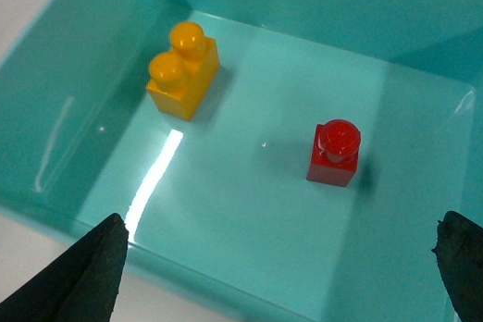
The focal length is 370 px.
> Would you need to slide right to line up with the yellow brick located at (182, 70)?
no
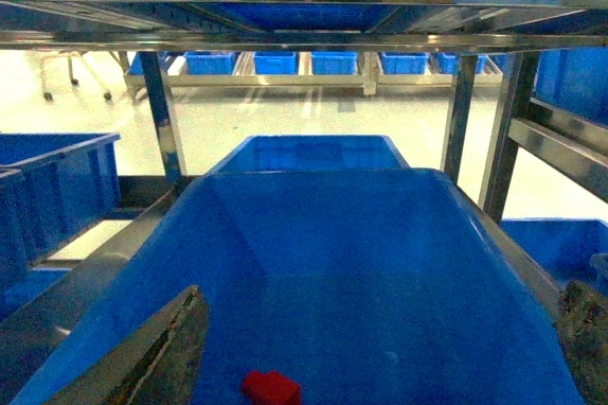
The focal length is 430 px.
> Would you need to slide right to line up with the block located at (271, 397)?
no
